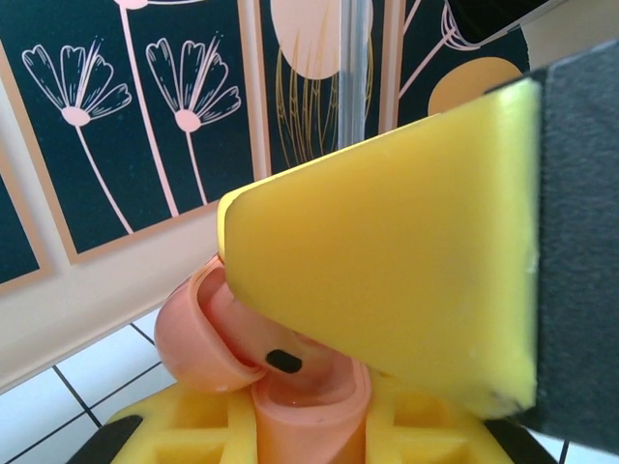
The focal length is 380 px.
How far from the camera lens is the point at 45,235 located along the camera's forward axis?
17.82 inches

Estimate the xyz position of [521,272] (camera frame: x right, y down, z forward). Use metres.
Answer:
(0.020, 0.004, 0.036)

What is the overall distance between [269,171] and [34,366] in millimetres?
456

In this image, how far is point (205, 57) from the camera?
545 mm

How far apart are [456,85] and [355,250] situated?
0.737 meters

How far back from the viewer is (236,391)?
0.066 meters

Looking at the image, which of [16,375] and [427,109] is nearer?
[16,375]

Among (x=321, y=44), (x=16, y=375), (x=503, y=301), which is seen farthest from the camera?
(x=321, y=44)

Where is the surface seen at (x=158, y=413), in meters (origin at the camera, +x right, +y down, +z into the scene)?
(-0.025, 0.030, 0.063)

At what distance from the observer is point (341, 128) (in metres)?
0.834

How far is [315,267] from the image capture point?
0.151 ft

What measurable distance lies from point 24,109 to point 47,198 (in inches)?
3.92

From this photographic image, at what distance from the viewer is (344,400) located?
0.209 ft

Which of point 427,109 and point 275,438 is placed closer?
point 275,438

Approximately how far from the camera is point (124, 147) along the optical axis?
494 millimetres

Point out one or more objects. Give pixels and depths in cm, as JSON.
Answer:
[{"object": "coral-pink charging case", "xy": [208, 338], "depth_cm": 5.6}, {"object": "coral earbud", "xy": [249, 336], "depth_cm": 6.1}]

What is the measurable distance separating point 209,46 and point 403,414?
0.585 m

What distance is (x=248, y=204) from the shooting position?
2.00 inches
